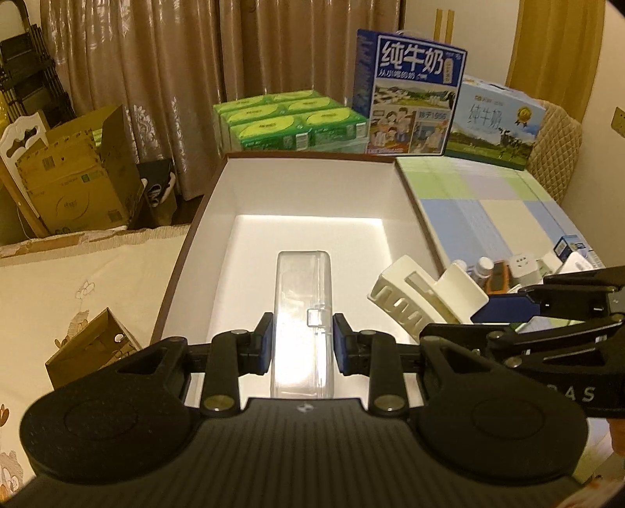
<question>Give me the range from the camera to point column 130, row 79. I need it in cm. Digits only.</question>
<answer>111.2</answer>
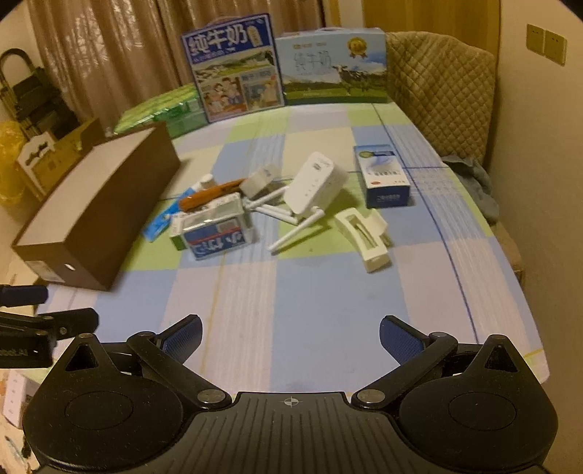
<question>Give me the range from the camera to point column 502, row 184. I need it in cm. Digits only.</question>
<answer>76.4</answer>
